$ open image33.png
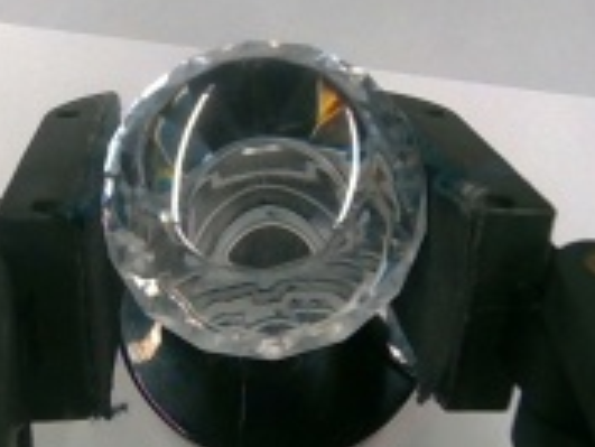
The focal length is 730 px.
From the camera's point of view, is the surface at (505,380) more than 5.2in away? No
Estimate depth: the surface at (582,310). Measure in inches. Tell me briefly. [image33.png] That's 2.9in.
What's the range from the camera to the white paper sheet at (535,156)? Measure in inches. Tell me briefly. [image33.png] The white paper sheet at (535,156) sits about 5.9in away.
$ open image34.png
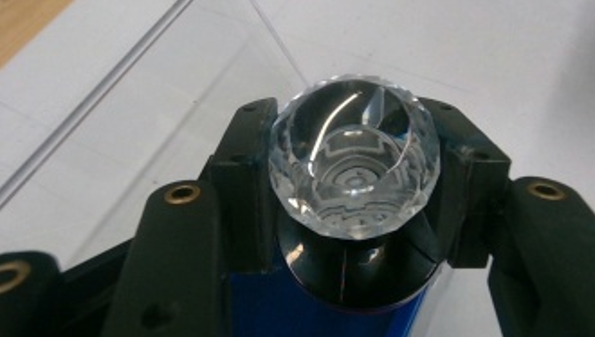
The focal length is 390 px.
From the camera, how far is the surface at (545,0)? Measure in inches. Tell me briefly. 9.1in or so.
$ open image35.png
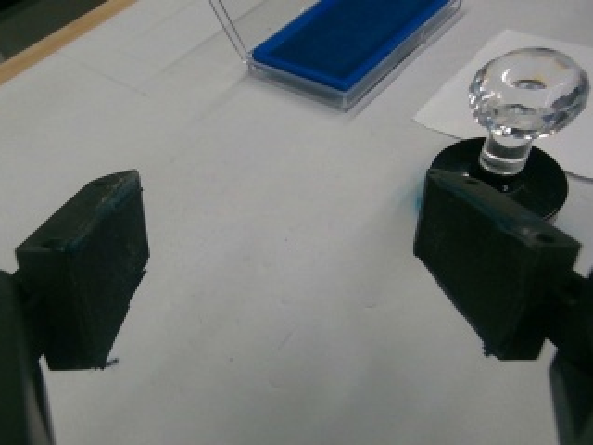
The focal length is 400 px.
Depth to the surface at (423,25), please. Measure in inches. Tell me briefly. 10.8in from the camera.
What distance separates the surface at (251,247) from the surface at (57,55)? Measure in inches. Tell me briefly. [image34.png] 10.2in or so.
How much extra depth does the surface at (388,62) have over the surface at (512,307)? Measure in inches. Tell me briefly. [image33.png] Around 2.9in, I think.
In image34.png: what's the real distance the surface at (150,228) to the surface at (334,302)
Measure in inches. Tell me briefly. My estimate is 2.1in.
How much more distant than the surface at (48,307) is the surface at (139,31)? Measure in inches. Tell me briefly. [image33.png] Just about 3.1in.
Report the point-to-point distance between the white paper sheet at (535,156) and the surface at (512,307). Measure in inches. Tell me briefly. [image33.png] Roughly 2.9in in a straight line.
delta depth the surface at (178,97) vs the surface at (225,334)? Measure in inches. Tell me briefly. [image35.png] About 4.7in.
